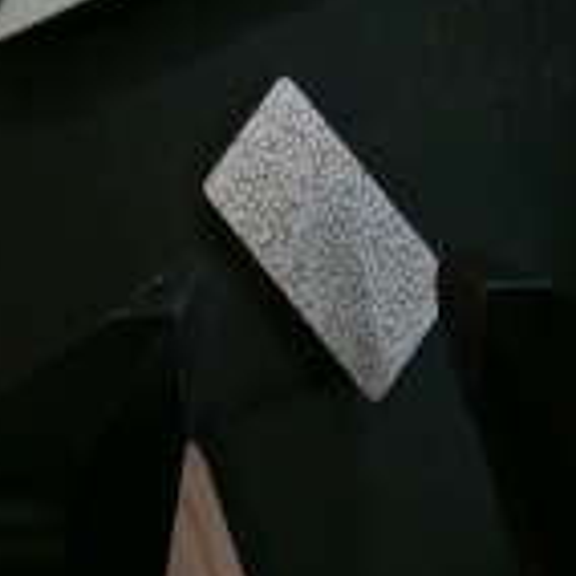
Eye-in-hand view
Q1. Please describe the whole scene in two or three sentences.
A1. A flat, pale grey object with rounded corners and a squiggly pattern sits at an angle against a dark background. Two black gripper fingers reach in from the left and right. A pinkish shape shows at the bottom, and a small pale edge is visible in the top left corner.

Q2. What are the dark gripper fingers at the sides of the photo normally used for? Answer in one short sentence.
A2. They are used to grasp and hold objects.

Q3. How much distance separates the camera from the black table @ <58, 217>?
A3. 21.3 centimetres

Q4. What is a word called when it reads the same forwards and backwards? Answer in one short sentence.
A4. It is called a palindrome.

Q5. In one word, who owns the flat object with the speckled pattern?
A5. Unknown

